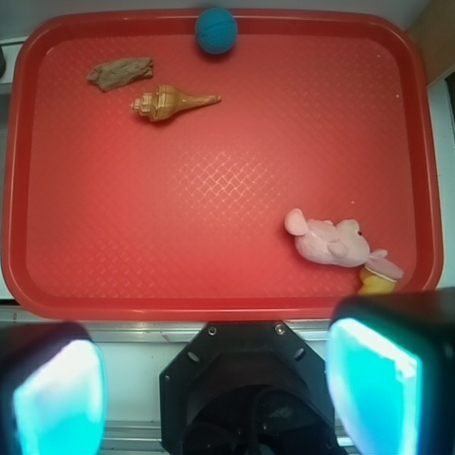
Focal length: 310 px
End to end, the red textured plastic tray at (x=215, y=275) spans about 0.437 m.
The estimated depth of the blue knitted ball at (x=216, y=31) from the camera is 0.307 m.
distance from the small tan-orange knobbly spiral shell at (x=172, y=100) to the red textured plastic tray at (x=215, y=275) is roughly 0.179 m
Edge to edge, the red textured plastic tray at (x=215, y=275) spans 0.272 m.
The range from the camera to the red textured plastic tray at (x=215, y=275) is 0.310 m.
